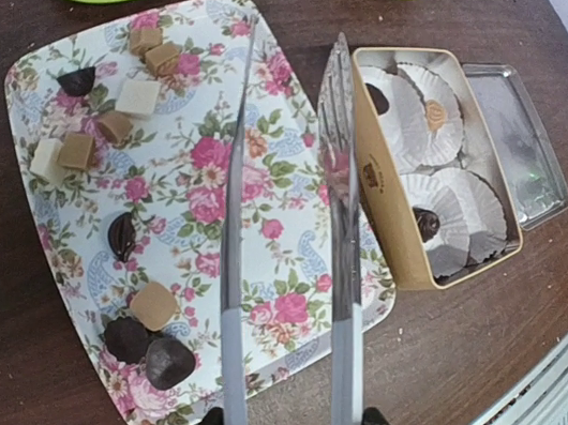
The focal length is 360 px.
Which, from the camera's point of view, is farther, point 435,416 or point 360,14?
point 360,14

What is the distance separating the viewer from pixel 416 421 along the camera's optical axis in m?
0.256

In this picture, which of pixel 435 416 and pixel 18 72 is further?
pixel 435 416

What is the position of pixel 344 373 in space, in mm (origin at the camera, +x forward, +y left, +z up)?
(82, -15, -40)

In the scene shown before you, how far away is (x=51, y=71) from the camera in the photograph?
0.231m

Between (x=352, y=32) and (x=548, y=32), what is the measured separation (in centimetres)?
44.6

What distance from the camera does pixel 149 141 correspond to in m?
0.242

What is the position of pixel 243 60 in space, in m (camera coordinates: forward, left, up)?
(0.277, 0.033, 0.125)

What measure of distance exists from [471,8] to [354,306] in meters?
0.499

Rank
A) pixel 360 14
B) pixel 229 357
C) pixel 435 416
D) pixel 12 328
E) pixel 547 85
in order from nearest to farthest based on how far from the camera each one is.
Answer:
1. pixel 229 357
2. pixel 12 328
3. pixel 435 416
4. pixel 360 14
5. pixel 547 85

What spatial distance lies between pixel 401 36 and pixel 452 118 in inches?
4.33

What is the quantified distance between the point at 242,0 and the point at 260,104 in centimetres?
10.1

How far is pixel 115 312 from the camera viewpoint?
21.3 cm

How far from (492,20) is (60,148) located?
53.7 cm

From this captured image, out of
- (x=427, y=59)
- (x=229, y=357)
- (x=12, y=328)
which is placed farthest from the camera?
(x=427, y=59)

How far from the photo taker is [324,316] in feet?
0.823

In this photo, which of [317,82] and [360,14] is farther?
[360,14]

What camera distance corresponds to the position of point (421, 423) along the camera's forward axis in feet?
0.844

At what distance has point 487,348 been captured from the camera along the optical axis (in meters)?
0.291

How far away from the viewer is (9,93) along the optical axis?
0.674ft

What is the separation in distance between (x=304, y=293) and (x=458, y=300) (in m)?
0.148

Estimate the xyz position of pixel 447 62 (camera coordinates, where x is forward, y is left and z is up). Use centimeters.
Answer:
(29.1, -14.9, 14.0)

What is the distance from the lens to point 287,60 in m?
0.292
